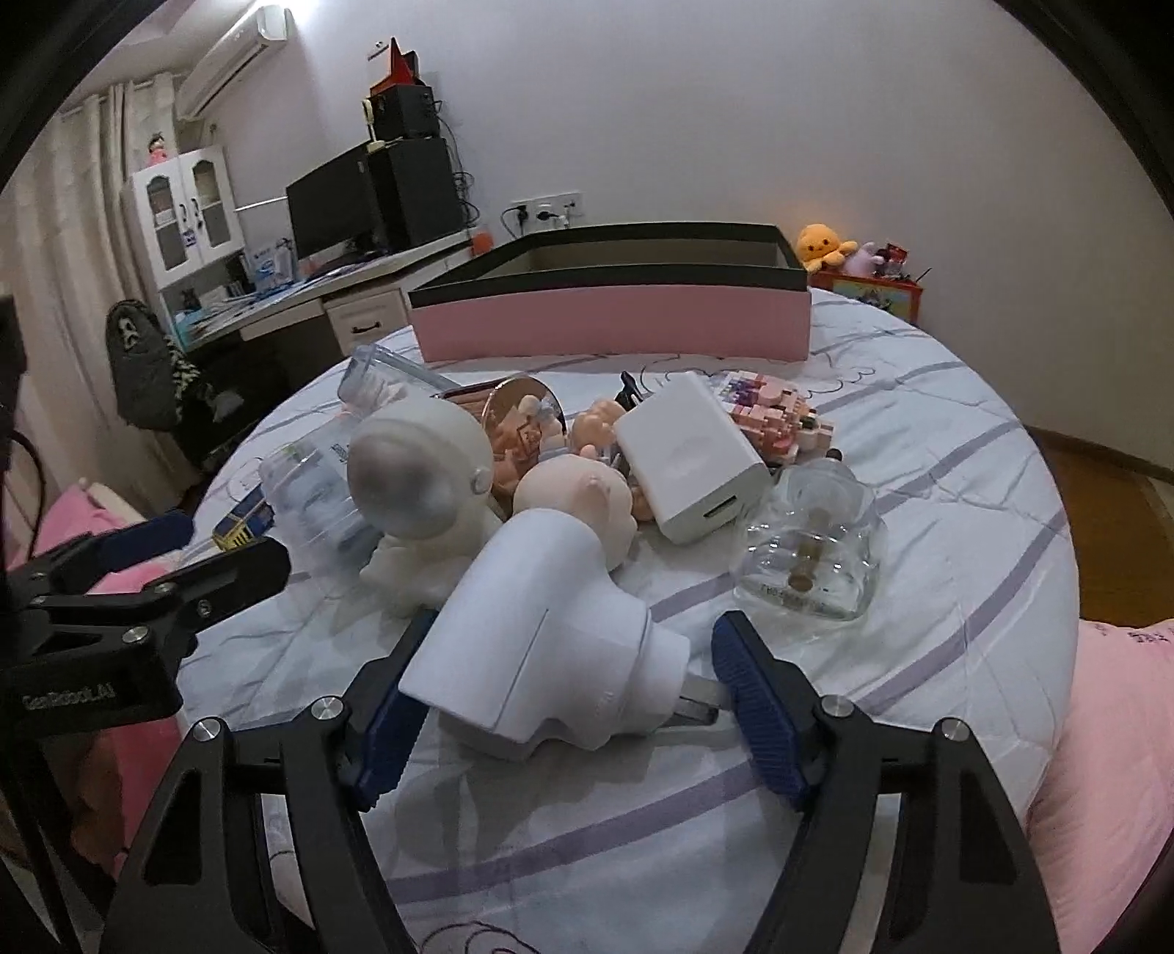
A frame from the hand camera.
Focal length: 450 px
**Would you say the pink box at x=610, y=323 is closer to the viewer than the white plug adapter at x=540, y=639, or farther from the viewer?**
Farther

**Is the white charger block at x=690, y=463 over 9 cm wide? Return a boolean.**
False

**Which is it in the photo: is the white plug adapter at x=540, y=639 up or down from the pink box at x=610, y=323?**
Down

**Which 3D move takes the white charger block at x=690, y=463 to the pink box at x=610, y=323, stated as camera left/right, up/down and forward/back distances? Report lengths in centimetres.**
Left by 1.6 cm / up by 9.8 cm / forward by 12.3 cm

